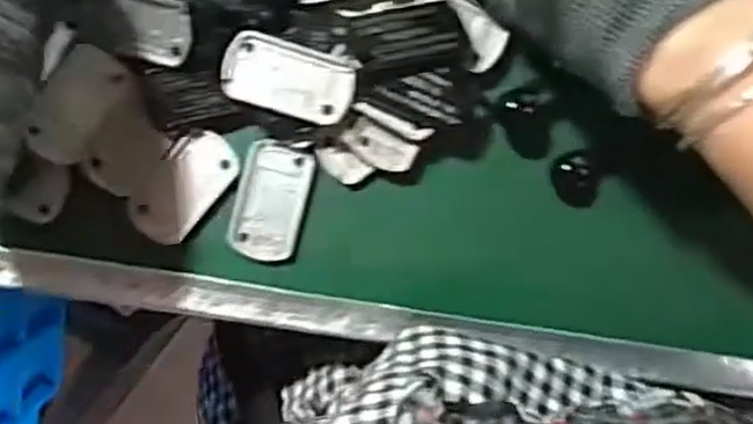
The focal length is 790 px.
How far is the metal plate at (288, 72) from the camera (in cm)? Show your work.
Endpoints: (223, 58), (354, 97)
Real size ≈ 5.8 cm
Size in the image = √((354 - 223)² + (97 - 58)²) = 137 px
Distance = focal length · real size / size in the image = 790 · 5.8 / 137 = 33.4 cm
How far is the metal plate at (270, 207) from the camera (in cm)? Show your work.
Endpoints: (285, 145), (255, 260)
Real size ≈ 5.3 cm
Size in the image = √((285 - 255)² + (260 - 145)²) = 119 px
Distance = focal length · real size / size in the image = 790 · 5.3 / 119 = 35.2 cm
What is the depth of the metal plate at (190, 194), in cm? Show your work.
Endpoints: (222, 137), (139, 232)
Real size ≈ 5.6 cm
Size in the image = √((222 - 139)² + (232 - 137)²) = 126 px
Distance = focal length · real size / size in the image = 790 · 5.6 / 126 = 35.1 cm
